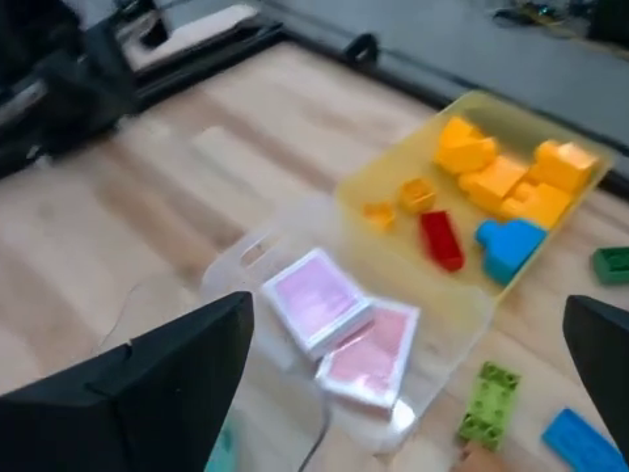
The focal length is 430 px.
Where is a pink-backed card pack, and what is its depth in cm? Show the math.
Location: (316, 296)
Edge pixels: (286, 324), (350, 278)
Span in pixels = √((350 - 286)² + (324 - 278)²) = 79 px
Actual span ≈ 6.7 cm
Distance from the camera = focal length × actual span / span in pixels = 430 × 6.7 / 79 = 36.5 cm
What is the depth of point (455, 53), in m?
2.487
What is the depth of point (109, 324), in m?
0.392
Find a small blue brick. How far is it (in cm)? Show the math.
Location: (509, 240)
Edge pixels: (481, 224), (526, 260)
Span in pixels = √((526 - 481)² + (260 - 224)²) = 58 px
Actual span ≈ 5.7 cm
Distance from the camera = focal length × actual span / span in pixels = 430 × 5.7 / 58 = 42.3 cm
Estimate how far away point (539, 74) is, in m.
2.343
